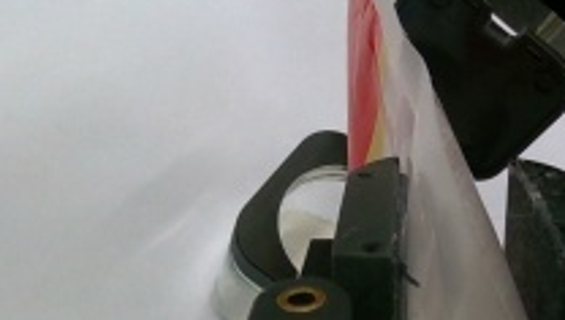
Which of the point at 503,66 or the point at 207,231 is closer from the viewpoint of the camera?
the point at 503,66

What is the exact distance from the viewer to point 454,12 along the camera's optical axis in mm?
202

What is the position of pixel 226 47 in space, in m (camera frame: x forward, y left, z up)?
(0.366, 0.030, 0.066)

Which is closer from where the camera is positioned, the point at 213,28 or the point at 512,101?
the point at 512,101

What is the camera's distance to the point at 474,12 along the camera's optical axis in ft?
0.65

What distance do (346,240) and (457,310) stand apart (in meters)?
0.02

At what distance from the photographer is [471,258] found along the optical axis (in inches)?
3.13

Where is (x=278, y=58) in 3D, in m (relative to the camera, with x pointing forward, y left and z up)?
(0.371, 0.000, 0.062)

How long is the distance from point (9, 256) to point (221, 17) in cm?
17.9

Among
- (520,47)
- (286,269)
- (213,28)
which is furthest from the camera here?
(213,28)

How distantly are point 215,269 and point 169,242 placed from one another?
0.084 ft

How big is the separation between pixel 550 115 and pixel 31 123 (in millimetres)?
245

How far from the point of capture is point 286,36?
38.0 centimetres

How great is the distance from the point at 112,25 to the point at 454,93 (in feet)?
0.70

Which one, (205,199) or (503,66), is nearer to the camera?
(503,66)

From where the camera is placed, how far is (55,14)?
0.35 metres

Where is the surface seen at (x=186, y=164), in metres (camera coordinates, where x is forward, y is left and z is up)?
(0.323, 0.048, -0.003)

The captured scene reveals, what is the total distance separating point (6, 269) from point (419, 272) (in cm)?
24.3

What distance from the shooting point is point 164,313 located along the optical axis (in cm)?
28.5

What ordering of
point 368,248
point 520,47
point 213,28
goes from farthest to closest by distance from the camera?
point 213,28
point 520,47
point 368,248

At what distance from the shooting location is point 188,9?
373 millimetres

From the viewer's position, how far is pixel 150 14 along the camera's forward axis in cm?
36.5

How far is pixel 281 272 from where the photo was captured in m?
0.22
